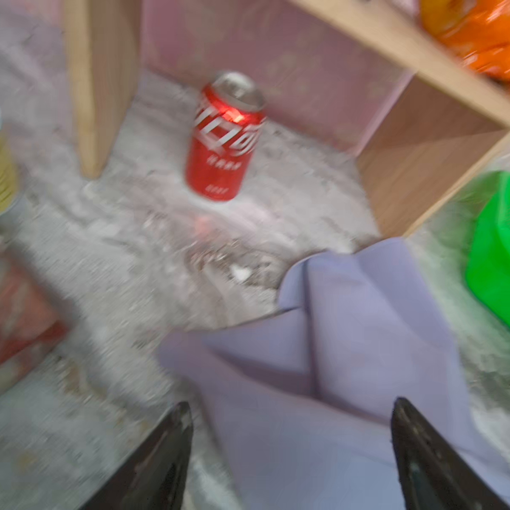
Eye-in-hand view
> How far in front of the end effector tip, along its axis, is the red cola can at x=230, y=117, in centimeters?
roughly 21.8 centimeters
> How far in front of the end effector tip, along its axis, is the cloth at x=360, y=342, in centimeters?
roughly 14.7 centimeters
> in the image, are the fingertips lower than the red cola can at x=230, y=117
yes
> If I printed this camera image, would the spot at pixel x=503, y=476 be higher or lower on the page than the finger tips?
lower
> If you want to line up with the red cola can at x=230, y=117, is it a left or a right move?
left
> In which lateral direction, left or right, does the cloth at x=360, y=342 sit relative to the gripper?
right
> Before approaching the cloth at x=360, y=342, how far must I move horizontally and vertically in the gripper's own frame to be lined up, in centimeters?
6.5 centimeters right and 11.1 centimeters down
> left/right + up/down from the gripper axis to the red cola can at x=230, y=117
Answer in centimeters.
5.7 centimeters left and 7.1 centimeters up
